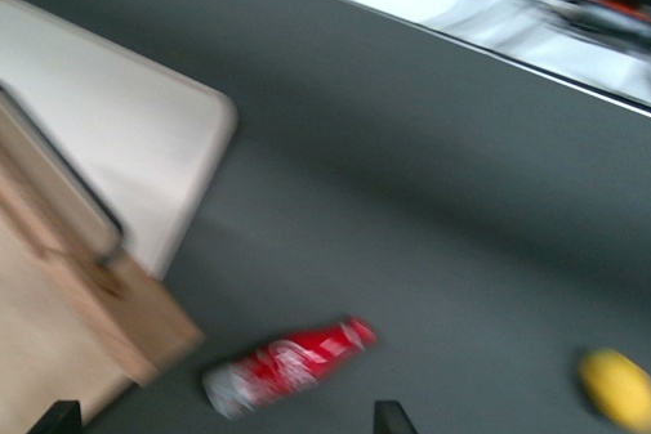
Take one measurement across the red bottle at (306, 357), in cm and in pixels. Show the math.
Actual span ≈ 19.4 cm
Endpoints: (212, 401), (371, 327)
Apparent span = √((371 - 212)² + (401 - 327)²) = 175 px
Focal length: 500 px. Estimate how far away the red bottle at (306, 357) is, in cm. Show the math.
Depth = focal length × actual span / apparent span = 500 × 19.4 / 175 = 55.4 cm
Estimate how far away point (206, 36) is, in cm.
59.4
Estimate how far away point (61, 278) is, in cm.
24.6
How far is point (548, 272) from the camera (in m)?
0.562
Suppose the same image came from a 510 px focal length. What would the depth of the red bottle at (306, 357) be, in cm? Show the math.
Depth = focal length × actual span / apparent span = 510 × 19.4 / 175 = 56.5 cm
